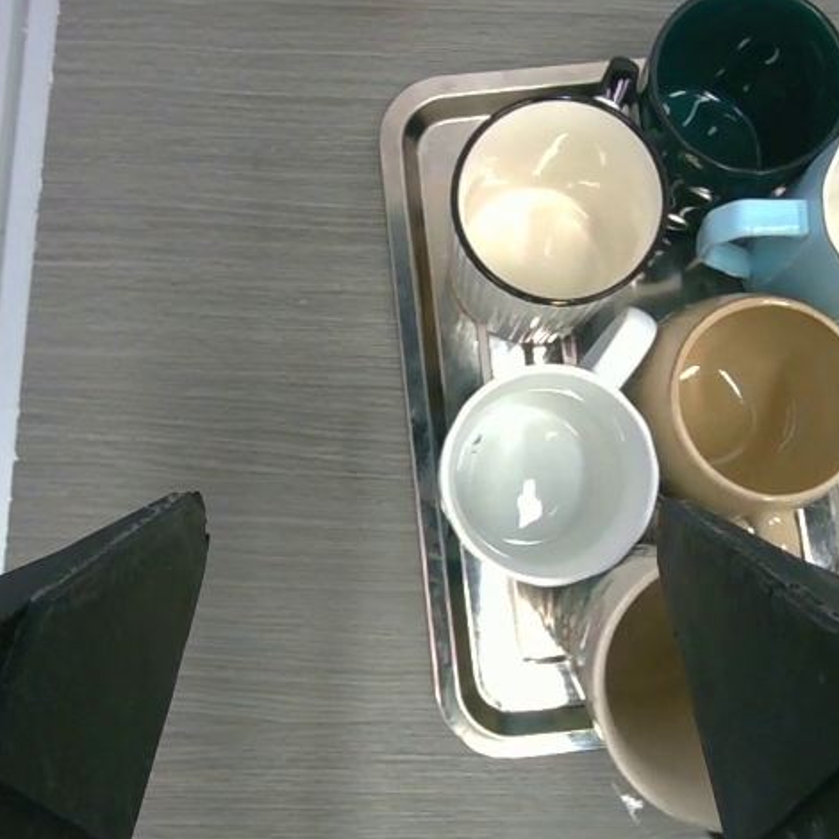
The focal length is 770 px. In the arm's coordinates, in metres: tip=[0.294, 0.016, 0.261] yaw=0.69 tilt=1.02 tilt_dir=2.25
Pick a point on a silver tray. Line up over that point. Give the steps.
Silver tray: pixel (507, 689)
Spot straight below the gripper: (428, 523)
Gap right in the image ≈ 0.040 m
Gap up in the image ≈ -0.082 m
Image right, in the arm's axes = (cos(yaw), sin(yaw)) = (cos(0.69), sin(0.69)) = (0.771, 0.637)
Image up, in the arm's axes = (-sin(yaw), cos(yaw)) = (-0.637, 0.771)
Move = gap right × image right + gap up × image up = 0.040 × (0.771, 0.637) + (-0.082) × (-0.637, 0.771) = (0.083, -0.038) m
Target = tip + move = (0.294, 0.016) + (0.083, -0.038) = (0.377, -0.022) m
Length of the move = √(0.083² + (-0.038)²) = 0.091 m
Lined up to begin with (within 0.02 m)? 0.091 ≥ 0.02, so no
